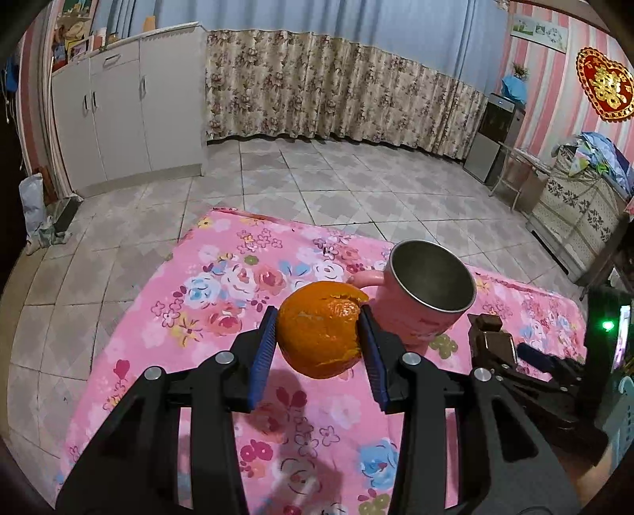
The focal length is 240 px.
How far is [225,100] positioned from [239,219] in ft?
5.76

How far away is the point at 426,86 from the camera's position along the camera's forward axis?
1809mm

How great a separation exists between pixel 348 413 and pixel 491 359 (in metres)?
0.14

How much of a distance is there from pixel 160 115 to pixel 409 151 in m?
2.32

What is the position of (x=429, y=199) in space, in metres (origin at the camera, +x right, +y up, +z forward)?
(0.776, 0.368, 1.537)

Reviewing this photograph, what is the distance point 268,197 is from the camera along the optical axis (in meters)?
1.23

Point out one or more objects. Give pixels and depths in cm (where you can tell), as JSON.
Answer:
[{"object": "curtain", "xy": [337, 91], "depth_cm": 172.0}, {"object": "pink flowered tablecloth", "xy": [222, 285], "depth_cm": 22.1}, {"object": "pink metal-lined mug", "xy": [422, 293]}]

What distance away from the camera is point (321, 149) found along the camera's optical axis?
6.134ft

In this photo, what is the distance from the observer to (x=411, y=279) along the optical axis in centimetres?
19.9

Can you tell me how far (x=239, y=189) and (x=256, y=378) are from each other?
1.31 m

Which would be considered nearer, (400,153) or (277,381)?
(277,381)

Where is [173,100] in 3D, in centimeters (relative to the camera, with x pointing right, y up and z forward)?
(-75.8, 80.4, 94.1)

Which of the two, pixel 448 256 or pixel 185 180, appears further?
pixel 185 180

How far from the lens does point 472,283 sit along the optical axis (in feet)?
0.56

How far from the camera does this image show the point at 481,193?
191.4 cm

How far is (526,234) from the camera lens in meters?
1.52

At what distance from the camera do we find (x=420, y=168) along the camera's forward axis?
77.70 inches

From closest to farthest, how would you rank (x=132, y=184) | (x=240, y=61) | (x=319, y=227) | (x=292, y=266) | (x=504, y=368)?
(x=504, y=368)
(x=292, y=266)
(x=319, y=227)
(x=132, y=184)
(x=240, y=61)
